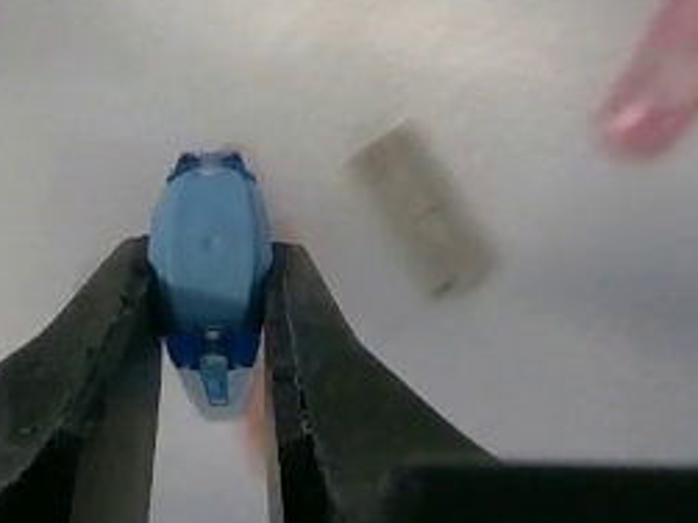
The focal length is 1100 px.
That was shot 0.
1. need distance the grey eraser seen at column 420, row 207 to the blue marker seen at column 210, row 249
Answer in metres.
0.223 m
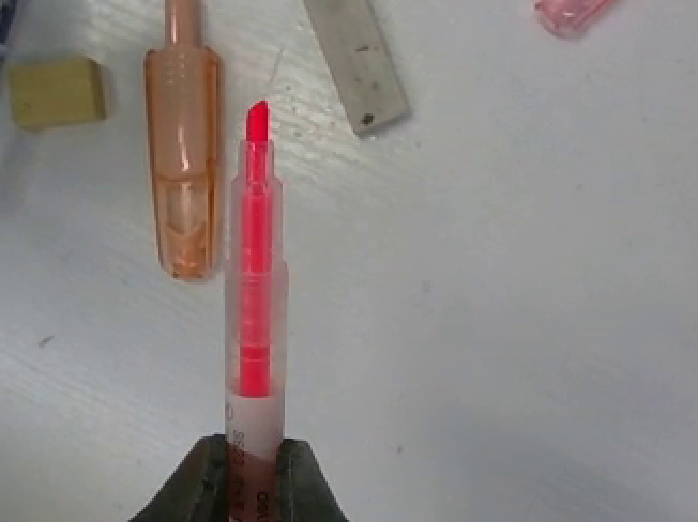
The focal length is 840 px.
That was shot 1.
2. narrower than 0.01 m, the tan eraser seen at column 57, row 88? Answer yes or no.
no
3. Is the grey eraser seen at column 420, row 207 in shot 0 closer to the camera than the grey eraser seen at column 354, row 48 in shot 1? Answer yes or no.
no
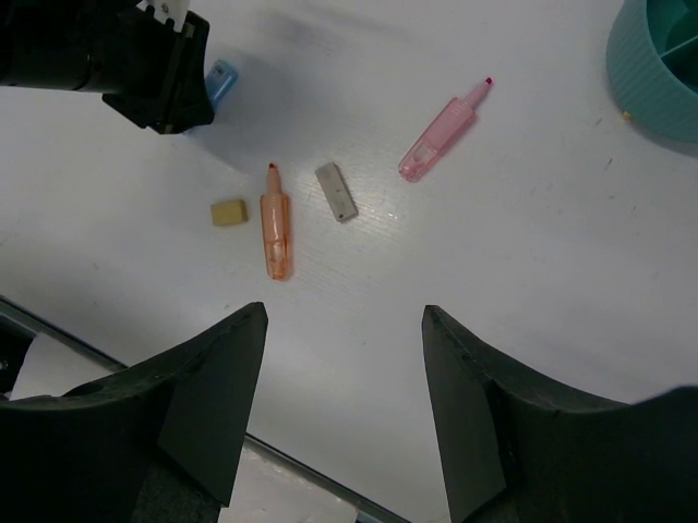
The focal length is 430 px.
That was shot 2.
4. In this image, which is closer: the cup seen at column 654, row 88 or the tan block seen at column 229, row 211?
the cup
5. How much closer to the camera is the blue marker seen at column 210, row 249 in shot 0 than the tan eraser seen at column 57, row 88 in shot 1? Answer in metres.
0.175 m
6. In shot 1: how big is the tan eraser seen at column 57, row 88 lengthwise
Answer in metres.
0.036 m
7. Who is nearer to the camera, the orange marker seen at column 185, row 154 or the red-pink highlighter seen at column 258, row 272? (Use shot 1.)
the red-pink highlighter
